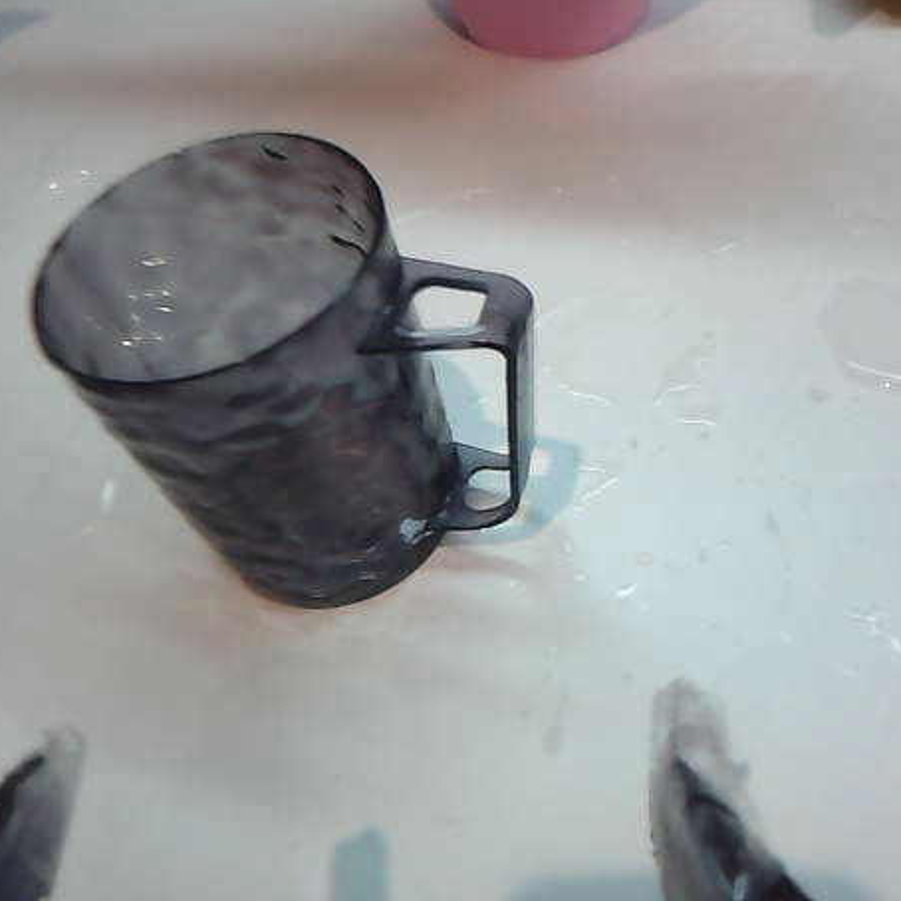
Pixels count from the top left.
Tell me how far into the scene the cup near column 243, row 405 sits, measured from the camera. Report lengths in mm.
Roughly 173 mm from the viewpoint.
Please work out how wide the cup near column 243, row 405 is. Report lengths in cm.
Just about 7.4 cm.
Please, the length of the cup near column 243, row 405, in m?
Best guess, 0.117 m.
